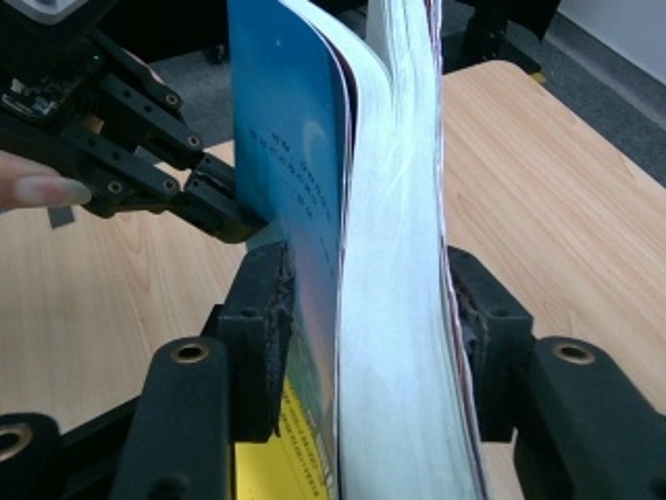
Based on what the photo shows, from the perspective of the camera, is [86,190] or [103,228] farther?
[103,228]

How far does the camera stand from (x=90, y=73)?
0.181 metres

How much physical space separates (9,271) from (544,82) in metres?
1.601

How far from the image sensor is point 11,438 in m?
0.055

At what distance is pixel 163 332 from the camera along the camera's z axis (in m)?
0.345

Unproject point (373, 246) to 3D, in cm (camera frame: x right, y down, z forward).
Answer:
(0.9, -0.1, 9.7)

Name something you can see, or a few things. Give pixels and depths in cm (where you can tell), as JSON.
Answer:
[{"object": "white page block", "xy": [398, 313], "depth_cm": 7.9}, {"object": "blue cover", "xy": [304, 157]}]

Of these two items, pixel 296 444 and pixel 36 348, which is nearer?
pixel 296 444

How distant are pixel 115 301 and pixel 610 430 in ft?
1.218

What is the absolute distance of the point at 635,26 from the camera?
1.384 meters

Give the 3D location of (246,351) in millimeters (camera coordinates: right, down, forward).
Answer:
(-14, 16, 72)

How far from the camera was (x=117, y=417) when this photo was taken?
6.3 cm

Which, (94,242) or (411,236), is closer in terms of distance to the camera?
(411,236)

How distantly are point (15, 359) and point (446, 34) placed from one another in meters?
1.660

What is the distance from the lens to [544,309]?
36.2 cm

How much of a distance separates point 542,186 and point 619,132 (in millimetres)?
1180

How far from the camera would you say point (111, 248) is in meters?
0.388

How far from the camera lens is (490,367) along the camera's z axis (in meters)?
0.075
